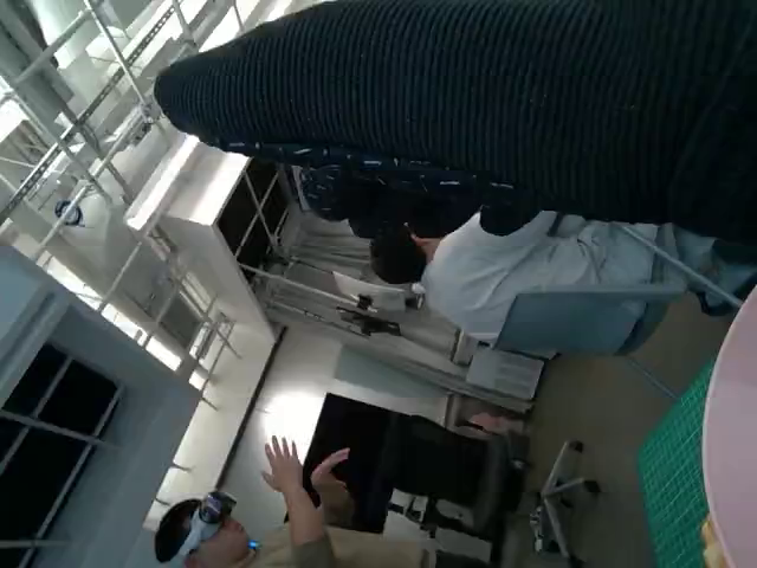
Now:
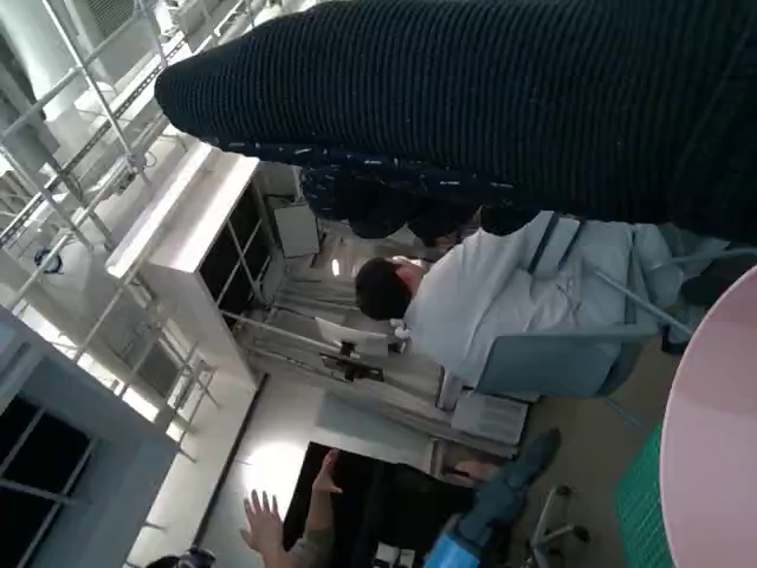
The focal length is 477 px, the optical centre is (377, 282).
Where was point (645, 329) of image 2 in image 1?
[673, 288]
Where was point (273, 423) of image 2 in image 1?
[292, 374]
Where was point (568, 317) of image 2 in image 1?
[591, 274]
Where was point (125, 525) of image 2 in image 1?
[153, 467]
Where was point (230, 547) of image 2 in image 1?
[251, 489]
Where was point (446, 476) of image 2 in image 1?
[460, 428]
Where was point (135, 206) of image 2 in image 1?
[151, 158]
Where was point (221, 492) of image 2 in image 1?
[243, 438]
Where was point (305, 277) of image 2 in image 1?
[322, 231]
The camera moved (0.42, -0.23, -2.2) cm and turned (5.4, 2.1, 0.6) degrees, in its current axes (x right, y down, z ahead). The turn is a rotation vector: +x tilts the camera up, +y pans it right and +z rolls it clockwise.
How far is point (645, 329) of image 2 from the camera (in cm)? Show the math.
In image 1: (673, 288)
Lens distortion: small
Corrected for the turn = (673, 288) rotated by (-5.4, -2.1, -0.6) degrees = (651, 330)
Shift in x = 651 - 645 = 6 px, too small to triangulate
Depth ≈ 128.8 cm
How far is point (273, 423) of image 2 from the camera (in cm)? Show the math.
In image 1: (292, 374)
Lens distortion: small
Corrected for the turn = (292, 374) rotated by (-5.4, -2.1, -0.6) degrees = (273, 424)
Shift in y = 424 - 423 = 1 px, too small to triangulate
Depth ≈ 458.8 cm
